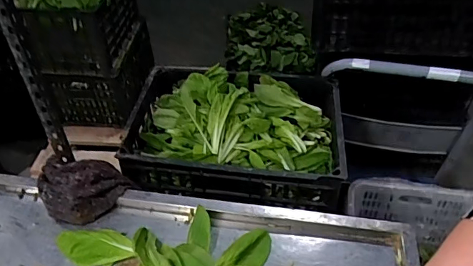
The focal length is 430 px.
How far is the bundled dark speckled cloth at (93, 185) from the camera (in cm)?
65.1
